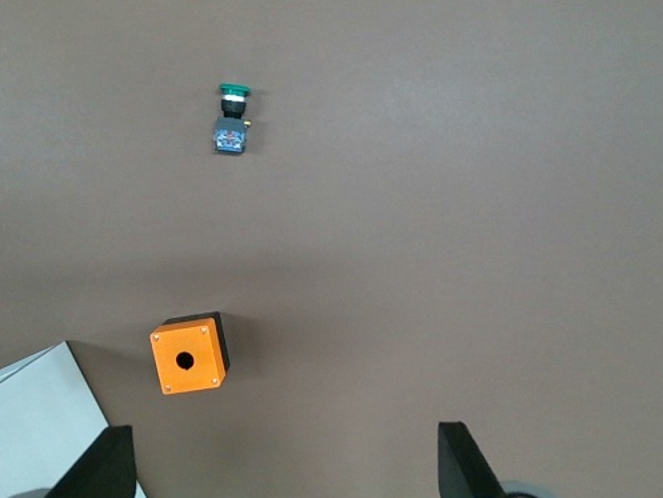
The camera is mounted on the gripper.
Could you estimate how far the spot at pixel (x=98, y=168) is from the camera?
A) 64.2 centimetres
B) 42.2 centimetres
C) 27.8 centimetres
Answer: A)
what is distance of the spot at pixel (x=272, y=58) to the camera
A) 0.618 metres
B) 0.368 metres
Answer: A)
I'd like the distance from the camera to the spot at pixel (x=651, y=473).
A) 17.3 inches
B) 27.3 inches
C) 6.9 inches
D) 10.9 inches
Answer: B)
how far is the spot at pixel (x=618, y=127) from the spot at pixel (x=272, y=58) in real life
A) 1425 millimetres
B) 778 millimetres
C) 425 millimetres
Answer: C)
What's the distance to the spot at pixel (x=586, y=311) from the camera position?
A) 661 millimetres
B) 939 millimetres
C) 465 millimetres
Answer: A)
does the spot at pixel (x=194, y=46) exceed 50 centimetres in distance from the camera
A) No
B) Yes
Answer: B)
